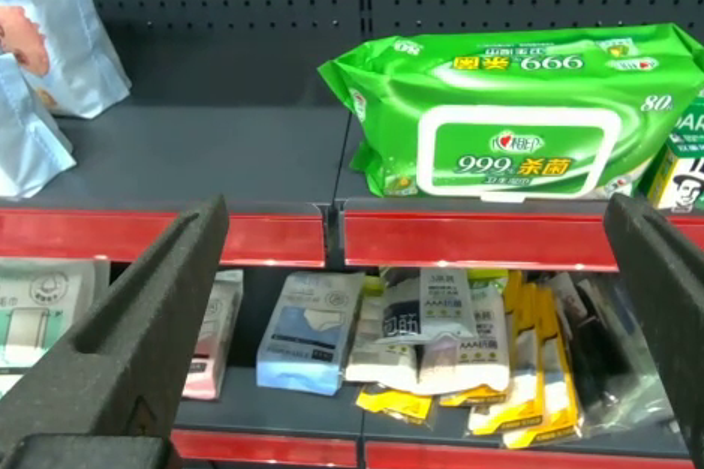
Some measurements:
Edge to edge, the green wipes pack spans 10 cm.
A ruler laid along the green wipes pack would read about 19 cm.
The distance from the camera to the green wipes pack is 27 cm.
